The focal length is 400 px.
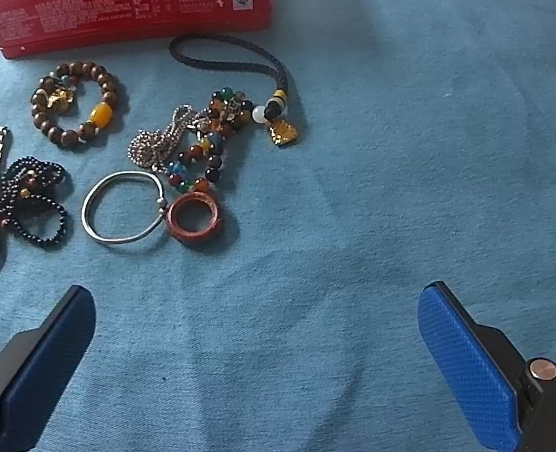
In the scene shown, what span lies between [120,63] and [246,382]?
239mm

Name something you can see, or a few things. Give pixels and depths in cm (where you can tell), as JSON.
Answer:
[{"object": "brown bead bracelet", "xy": [77, 112]}, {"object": "red-brown ring", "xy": [192, 226]}, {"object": "gold pendant", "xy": [279, 126], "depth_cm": 23.5}, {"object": "black bead strand", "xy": [34, 199]}, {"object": "multicoloured bead string", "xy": [207, 144]}]

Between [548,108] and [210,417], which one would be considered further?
[548,108]

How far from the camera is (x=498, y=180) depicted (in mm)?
225

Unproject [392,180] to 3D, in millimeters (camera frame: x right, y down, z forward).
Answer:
(65, -25, 222)

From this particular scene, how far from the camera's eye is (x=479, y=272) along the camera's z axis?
0.195 m

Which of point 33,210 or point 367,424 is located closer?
point 367,424

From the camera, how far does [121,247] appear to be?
197 mm

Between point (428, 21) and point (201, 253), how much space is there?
28.2 cm

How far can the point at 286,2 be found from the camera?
0.311 m

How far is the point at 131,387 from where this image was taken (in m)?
0.162

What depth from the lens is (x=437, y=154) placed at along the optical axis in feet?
0.764

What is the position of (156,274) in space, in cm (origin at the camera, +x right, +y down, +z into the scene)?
(-5.9, 2.5, 19.1)

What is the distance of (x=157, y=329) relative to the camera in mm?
177

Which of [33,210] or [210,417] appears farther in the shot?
[33,210]

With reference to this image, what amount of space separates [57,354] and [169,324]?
9.7 centimetres

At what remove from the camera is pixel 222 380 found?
0.167 m

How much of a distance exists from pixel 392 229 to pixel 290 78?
12.7cm
